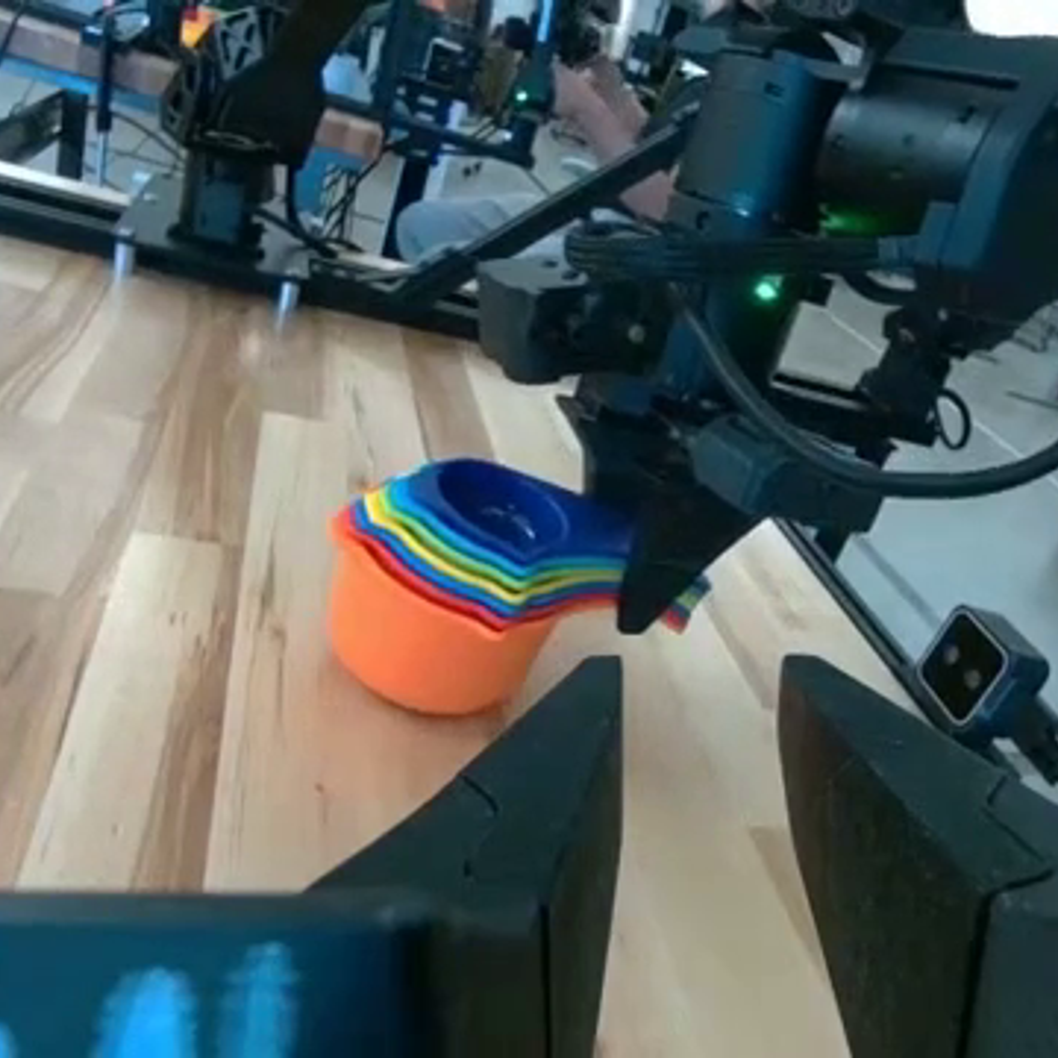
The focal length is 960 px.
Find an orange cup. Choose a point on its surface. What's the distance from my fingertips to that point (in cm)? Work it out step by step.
Where the fingertips would meet: pixel (715, 704), depth ≈ 11.0 cm
Orange cup: pixel (427, 659), depth ≈ 32.8 cm
Forward = object depth − fingertip depth = 32.8 − 11.0 = 21.8 cm
Right of the fingertips ≈ -7.9 cm
Down from the fingertips ≈ 2.3 cm
Distance = √(forward² + right² + down²) = √(21.8² + (-7.9)² + 2.3²) = 23.3 cm
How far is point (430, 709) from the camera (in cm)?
34.3
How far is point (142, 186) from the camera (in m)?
0.73
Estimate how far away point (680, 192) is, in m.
0.32
